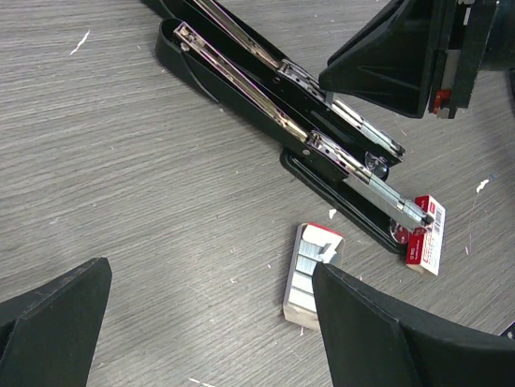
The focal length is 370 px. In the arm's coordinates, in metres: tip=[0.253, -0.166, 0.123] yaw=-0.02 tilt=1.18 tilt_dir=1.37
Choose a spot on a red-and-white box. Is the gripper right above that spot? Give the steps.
Red-and-white box: at (424, 247)
Going straight down, the gripper lands at: (146, 288)
Gap right in the image ≈ 0.247 m
Gap up in the image ≈ 0.045 m
Image right, in the arm's axes = (cos(yaw), sin(yaw)) = (cos(-0.02), sin(-0.02)) = (1.000, -0.020)
Image up, in the arm's axes = (-sin(yaw), cos(yaw)) = (0.020, 1.000)
Move = gap right * image right + gap up * image up = 0.247 * (1.000, -0.020) + 0.045 * (0.020, 1.000) = (0.248, 0.040) m
Goal = tip + move = (0.253, -0.166) + (0.248, 0.040) = (0.501, -0.126) m
Distance to move = sqrt(0.248^2 + 0.040^2) = 0.251 m
Lined up (within 0.02 m)? 0.251 >= 0.02, so no
